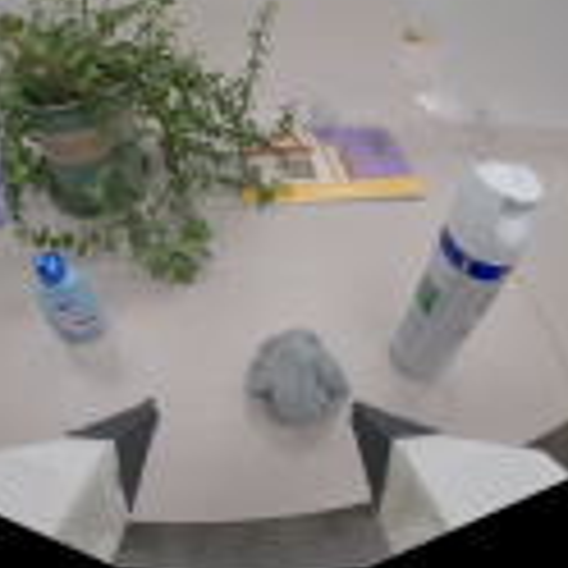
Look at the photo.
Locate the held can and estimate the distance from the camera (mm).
No held can in view.
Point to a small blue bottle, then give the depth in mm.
(66, 300), 315 mm
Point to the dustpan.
Not in frame.
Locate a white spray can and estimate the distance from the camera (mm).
(464, 272), 261 mm
